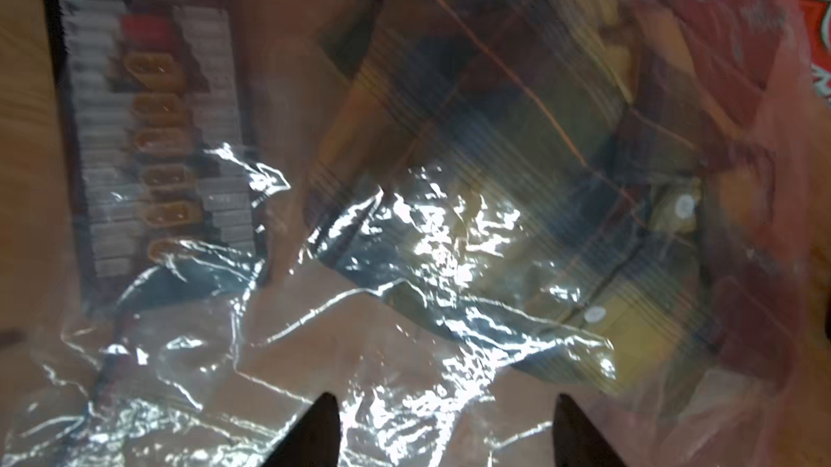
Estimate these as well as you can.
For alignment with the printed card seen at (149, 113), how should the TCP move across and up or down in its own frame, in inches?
5.1 left, 2.1 up

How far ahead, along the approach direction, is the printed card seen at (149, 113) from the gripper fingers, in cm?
9.5

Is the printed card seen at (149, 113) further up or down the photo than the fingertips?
up

